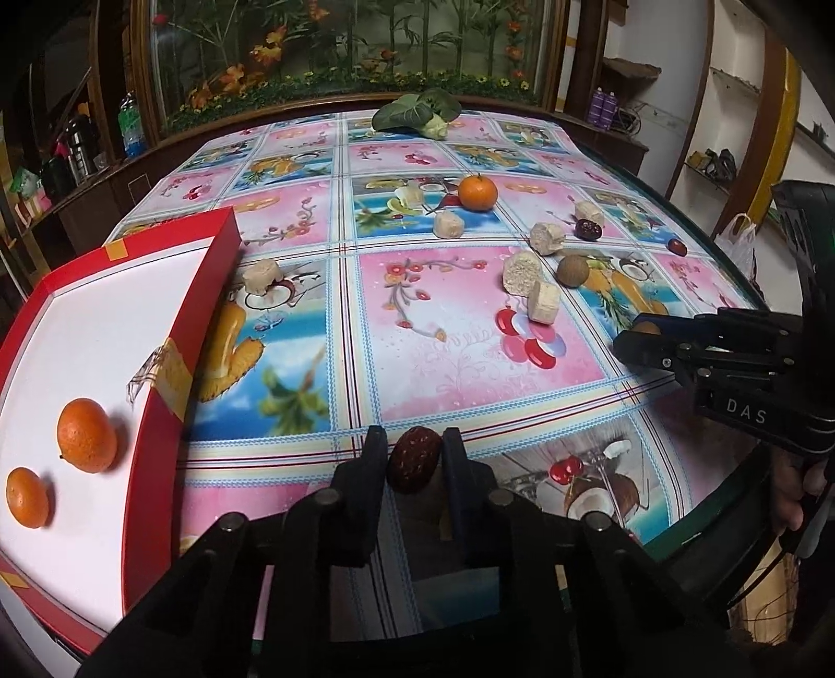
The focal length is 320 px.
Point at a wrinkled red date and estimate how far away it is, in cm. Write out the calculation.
Pixel: (413, 460)
Opposite edges: (392, 451), (434, 469)
Size in the image = √((434 - 392)² + (469 - 451)²) = 46 px
Actual size ≈ 1.7 cm
Depth = focal length × actual size / size in the image = 320 × 1.7 / 46 = 11.8 cm
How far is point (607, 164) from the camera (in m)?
0.483
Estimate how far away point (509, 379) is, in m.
0.151
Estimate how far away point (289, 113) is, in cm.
92.7
